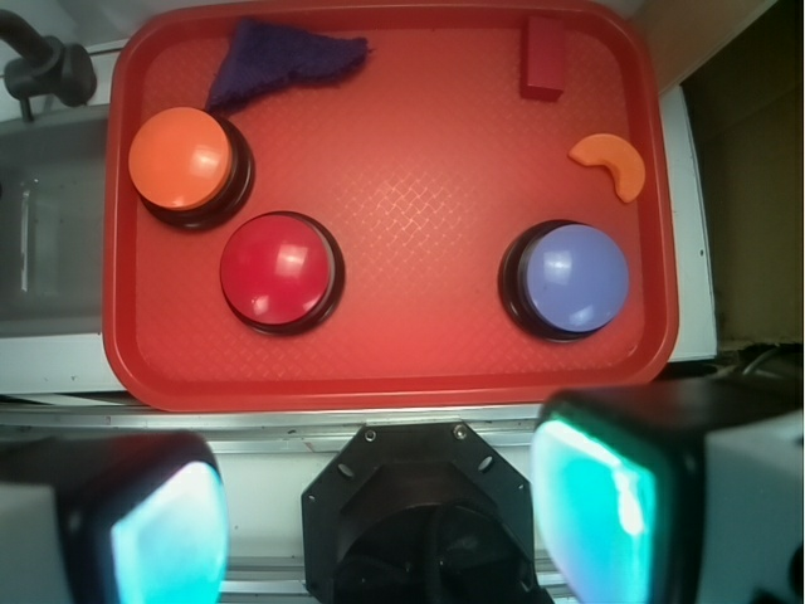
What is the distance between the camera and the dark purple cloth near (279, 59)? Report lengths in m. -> Roughly 0.289 meters.
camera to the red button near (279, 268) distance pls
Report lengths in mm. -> Maybe 257 millimeters.
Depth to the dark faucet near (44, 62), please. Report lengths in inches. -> Somewhere near 10.4 inches.
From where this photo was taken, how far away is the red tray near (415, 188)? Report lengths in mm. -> The red tray near (415, 188) sits about 302 millimeters away.
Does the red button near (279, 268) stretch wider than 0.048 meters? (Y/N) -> Y
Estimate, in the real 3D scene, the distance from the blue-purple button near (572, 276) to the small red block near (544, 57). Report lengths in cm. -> Just about 17.2 centimeters.
